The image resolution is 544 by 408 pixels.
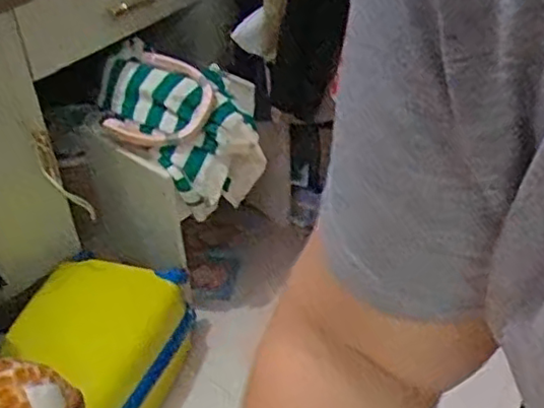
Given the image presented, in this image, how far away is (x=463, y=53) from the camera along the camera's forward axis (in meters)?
0.19

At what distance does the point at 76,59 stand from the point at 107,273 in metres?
0.48

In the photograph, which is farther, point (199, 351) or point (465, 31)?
point (199, 351)

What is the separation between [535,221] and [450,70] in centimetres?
5.2

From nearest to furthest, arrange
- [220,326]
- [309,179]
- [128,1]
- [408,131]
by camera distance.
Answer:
[408,131], [128,1], [220,326], [309,179]

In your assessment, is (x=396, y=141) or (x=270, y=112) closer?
(x=396, y=141)

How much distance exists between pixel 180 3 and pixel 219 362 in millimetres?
862

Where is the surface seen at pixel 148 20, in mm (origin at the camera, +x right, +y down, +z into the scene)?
(-290, -430, 1558)

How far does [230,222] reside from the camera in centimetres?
180.6

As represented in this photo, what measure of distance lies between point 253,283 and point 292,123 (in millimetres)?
492

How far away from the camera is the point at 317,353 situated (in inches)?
13.61

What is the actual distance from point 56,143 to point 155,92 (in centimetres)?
29.2

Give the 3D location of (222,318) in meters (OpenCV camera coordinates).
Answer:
(-0.123, 0.285, 1.663)

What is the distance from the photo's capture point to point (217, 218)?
175.7 cm

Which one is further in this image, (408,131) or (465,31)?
(408,131)

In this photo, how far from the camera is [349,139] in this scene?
10.95 inches

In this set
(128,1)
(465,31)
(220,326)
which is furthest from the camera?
(220,326)

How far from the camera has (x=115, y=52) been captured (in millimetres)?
1531

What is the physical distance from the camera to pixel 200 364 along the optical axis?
1.51 m

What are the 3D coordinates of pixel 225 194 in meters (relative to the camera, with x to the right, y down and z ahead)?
(-0.103, -0.021, 1.481)

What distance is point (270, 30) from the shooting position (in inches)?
55.15

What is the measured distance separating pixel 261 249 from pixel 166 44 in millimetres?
625

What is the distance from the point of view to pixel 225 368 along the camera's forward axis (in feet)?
5.04
